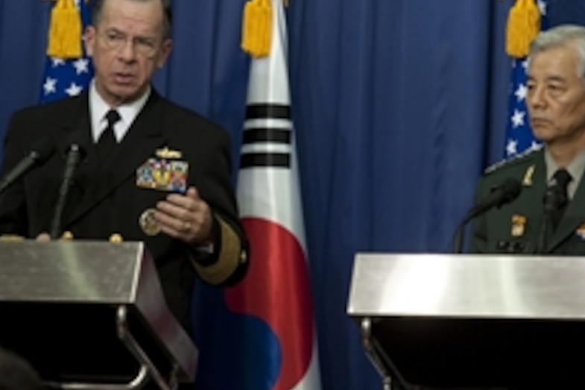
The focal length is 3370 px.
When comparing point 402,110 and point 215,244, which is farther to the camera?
point 402,110

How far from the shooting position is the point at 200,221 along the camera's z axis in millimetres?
8376

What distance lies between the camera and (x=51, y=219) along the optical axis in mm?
9058

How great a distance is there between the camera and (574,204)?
8.80 metres

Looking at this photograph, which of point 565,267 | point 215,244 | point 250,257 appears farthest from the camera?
point 250,257

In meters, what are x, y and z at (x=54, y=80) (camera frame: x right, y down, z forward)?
(-0.79, -0.38, 11.13)

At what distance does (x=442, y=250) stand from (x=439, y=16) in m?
0.83

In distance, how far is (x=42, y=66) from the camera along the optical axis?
38.6ft

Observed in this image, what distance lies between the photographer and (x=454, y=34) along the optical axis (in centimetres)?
1122

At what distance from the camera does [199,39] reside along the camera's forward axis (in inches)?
456

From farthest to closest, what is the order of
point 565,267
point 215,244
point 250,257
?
point 250,257 → point 215,244 → point 565,267

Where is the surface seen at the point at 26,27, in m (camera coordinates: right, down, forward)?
(-0.93, -0.59, 11.83)

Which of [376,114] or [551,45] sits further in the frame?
[376,114]

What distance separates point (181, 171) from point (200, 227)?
2.90 feet

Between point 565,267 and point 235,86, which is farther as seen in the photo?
point 235,86

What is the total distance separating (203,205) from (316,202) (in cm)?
301

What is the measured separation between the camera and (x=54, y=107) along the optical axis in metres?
9.66

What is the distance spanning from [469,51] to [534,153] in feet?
5.54

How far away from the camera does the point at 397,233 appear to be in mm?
11279

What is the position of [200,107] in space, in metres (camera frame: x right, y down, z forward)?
(-0.31, -0.30, 11.49)

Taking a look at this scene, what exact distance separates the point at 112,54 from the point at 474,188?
1.85 meters

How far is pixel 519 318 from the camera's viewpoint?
22.8 feet

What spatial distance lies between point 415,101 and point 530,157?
1913 mm
